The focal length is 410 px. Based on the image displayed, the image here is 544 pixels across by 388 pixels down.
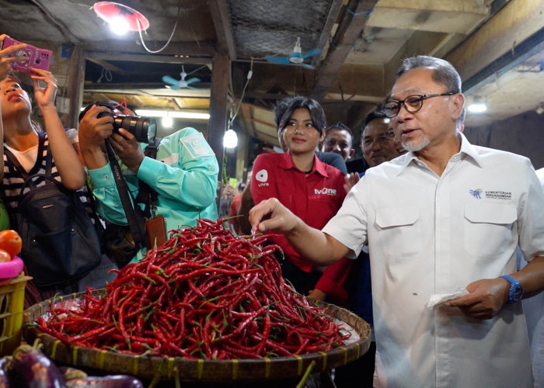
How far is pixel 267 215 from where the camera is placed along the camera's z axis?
79.7 inches

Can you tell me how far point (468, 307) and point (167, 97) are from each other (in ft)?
28.7

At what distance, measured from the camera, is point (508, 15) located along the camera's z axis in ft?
17.0

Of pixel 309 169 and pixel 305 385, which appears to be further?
pixel 309 169

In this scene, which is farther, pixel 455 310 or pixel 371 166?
pixel 371 166

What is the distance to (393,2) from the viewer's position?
18.2ft

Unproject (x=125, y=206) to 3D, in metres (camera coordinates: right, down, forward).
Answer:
(-0.88, 0.07, 2.46)

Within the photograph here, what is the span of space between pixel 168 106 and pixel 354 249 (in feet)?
32.2

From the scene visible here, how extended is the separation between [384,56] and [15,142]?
7.64 metres

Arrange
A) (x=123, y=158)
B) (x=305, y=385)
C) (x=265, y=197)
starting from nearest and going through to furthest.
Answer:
1. (x=305, y=385)
2. (x=123, y=158)
3. (x=265, y=197)

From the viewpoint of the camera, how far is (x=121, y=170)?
2.55 metres

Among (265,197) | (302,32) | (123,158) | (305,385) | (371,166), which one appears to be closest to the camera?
(305,385)

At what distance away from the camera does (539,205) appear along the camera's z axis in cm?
215

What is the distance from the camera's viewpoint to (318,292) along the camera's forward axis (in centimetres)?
281

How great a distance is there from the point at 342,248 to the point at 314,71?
6374 millimetres

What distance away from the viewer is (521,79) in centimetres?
634

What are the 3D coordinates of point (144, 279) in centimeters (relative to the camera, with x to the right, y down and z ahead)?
(-48, 32, 153)

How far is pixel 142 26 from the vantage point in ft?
14.5

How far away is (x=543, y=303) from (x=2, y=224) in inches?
127

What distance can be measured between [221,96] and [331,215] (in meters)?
3.14

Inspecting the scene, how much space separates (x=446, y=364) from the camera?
2.04 m

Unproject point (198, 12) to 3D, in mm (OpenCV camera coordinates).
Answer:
(-892, -2204, 4961)

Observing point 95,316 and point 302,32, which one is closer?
point 95,316
